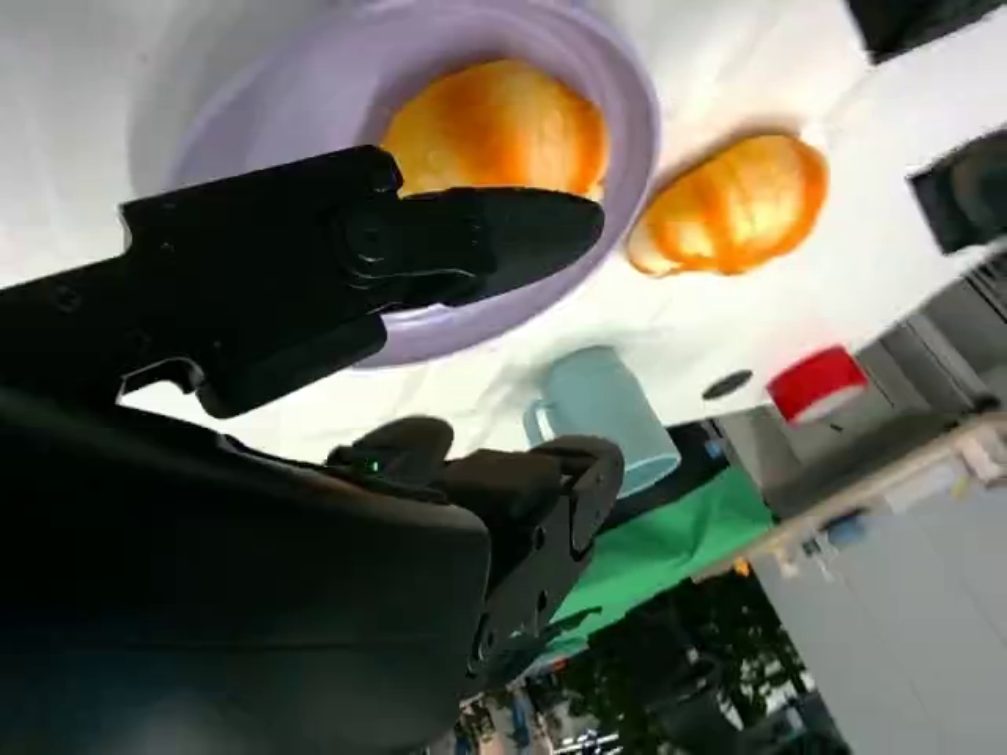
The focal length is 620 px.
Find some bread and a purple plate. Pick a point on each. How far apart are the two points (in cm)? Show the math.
Bread: at (494, 125), depth ~ 20.6 cm
Purple plate: at (326, 93), depth ~ 20.3 cm
Difference across the image ~ 5.6 cm
Depth difference = 20.6 - 20.3 = 0.3 cm
Distance = sqrt(difference across the image**2 + depth difference**2) = sqrt(5.6**2 + 0.3**2) = 5.6 cm
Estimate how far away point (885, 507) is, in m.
2.158
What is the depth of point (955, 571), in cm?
199.7
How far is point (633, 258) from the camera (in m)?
0.348
